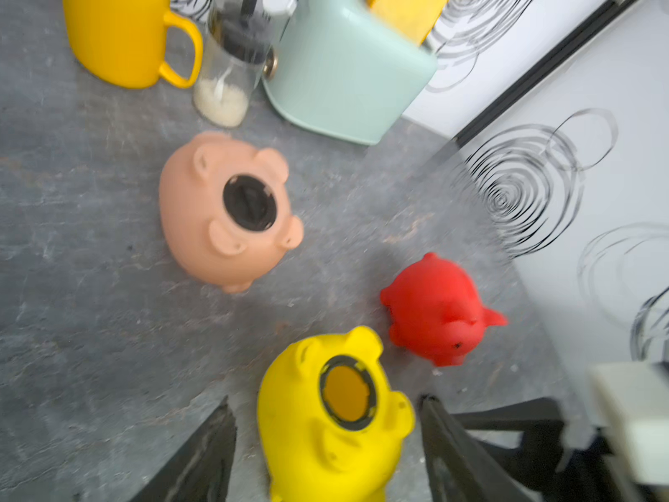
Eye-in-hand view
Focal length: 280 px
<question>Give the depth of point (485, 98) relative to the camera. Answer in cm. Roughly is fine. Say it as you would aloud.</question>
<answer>Seventy-five centimetres</answer>
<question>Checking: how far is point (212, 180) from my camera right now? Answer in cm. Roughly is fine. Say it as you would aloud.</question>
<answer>Nineteen centimetres</answer>
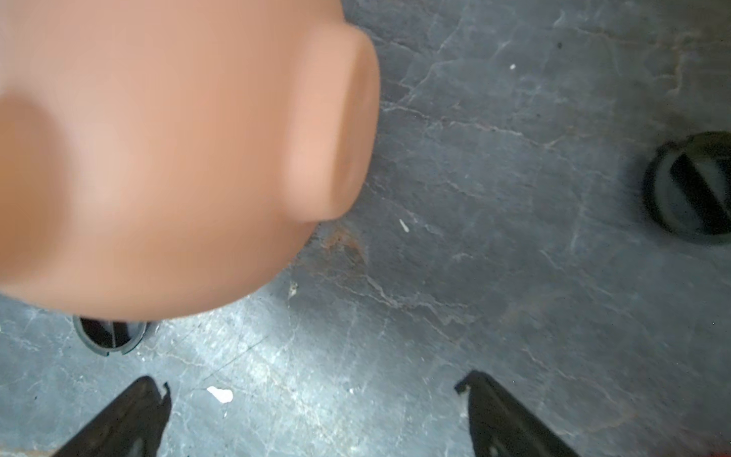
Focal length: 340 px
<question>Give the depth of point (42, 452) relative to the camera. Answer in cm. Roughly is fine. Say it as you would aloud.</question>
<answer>Fifteen centimetres</answer>
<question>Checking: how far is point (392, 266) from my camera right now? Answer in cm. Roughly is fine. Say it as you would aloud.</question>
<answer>Fifteen centimetres</answer>
